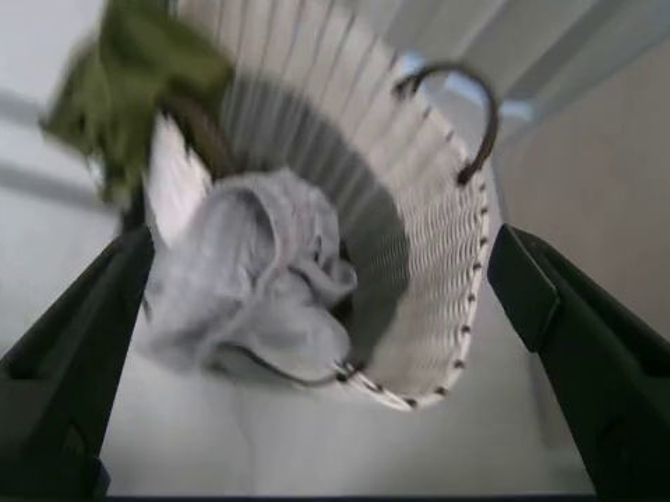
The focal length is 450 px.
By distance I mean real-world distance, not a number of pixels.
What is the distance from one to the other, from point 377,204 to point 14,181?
616mm

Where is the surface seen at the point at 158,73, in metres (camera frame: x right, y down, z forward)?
(-0.134, -0.136, 0.329)

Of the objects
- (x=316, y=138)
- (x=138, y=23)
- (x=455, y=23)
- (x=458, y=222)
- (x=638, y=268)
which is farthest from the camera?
(x=455, y=23)

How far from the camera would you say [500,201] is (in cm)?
120.2

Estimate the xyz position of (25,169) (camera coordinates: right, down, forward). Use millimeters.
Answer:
(-542, -144, 732)

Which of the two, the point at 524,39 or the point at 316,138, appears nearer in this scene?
the point at 316,138

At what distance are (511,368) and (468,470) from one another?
24.6 cm

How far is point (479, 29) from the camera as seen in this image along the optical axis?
1.138m

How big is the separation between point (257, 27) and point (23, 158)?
1.687 feet

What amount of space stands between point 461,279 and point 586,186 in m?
0.684

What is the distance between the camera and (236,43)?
20.74 inches

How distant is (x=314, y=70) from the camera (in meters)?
0.600

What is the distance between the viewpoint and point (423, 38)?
3.864ft

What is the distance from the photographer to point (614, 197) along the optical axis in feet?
3.099

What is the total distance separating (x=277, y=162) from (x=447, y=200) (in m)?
0.303

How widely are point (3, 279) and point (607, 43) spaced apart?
141.0cm

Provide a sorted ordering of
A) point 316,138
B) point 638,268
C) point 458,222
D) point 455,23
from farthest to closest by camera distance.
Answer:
point 455,23, point 638,268, point 316,138, point 458,222

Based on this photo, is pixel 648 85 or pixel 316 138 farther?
pixel 648 85

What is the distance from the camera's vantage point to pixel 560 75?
4.145 feet

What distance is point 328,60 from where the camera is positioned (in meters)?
0.580

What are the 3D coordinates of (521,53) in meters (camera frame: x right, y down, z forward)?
(0.481, -0.514, 1.212)

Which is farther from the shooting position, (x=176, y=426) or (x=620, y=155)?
(x=620, y=155)

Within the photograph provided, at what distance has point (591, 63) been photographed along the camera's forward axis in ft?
3.974
